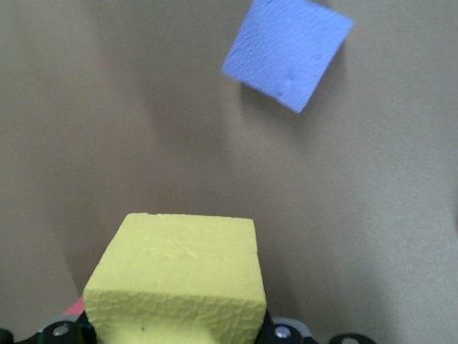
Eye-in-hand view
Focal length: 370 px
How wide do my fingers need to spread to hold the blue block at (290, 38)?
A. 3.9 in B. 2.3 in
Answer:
B
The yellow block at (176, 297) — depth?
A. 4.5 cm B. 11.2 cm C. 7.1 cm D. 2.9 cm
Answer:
B
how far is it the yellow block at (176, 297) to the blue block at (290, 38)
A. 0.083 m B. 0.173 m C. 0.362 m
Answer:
B
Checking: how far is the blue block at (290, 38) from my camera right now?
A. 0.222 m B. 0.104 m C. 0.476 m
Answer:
A
